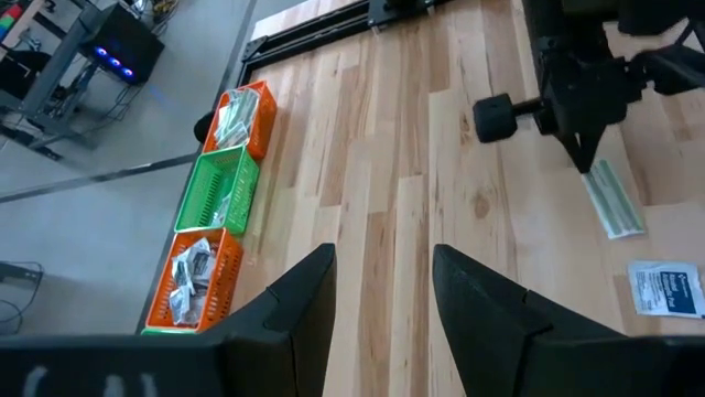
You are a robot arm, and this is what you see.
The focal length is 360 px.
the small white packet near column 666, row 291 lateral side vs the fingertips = right
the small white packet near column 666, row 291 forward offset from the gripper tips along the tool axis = 0.18m
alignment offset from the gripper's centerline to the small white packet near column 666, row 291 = right: 0.27m / down: 0.13m
